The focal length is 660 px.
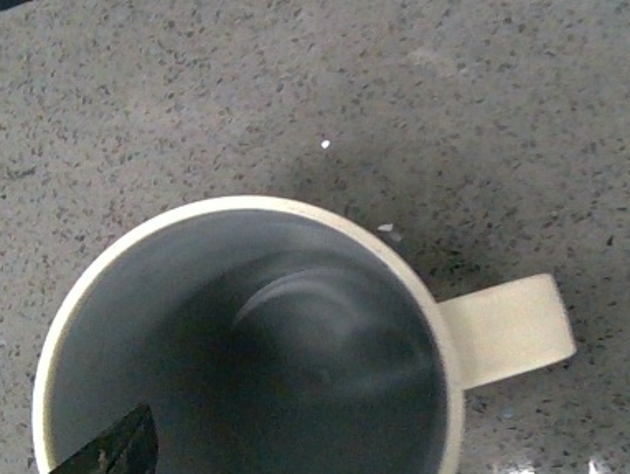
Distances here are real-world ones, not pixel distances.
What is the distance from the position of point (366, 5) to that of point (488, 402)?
14.1 centimetres

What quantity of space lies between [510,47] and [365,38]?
0.162 ft

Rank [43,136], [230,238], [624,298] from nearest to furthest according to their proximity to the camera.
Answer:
[230,238], [624,298], [43,136]

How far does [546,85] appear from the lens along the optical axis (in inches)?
8.52

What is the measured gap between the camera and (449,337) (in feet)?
0.392

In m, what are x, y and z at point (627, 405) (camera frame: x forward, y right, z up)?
(0.196, 0.097, -0.052)

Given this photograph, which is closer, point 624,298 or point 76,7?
point 624,298

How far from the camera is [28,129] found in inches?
9.74

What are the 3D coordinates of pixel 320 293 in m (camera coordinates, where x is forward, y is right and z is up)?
(0.217, 0.002, -0.019)

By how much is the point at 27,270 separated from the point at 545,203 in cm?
18.0

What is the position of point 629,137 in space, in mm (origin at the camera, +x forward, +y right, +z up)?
(209, 102, 32)

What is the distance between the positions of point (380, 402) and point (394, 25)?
0.128 m

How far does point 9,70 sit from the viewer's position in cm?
25.3

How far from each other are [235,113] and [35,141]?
74mm

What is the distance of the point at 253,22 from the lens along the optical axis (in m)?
0.239

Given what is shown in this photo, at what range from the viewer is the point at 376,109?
0.225m

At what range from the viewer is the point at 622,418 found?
195mm

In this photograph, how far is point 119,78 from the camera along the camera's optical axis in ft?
0.801

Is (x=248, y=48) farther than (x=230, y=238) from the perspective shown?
Yes

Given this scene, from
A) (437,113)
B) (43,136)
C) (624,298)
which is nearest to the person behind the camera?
(624,298)

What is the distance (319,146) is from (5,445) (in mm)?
149

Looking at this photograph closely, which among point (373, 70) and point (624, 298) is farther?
point (373, 70)

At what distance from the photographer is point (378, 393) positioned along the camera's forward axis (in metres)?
0.208
